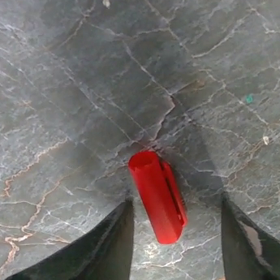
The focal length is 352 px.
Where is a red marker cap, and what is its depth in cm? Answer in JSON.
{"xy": [156, 195], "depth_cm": 13.3}
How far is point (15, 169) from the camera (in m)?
0.14
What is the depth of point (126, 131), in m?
0.13
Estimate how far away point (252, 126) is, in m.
0.12
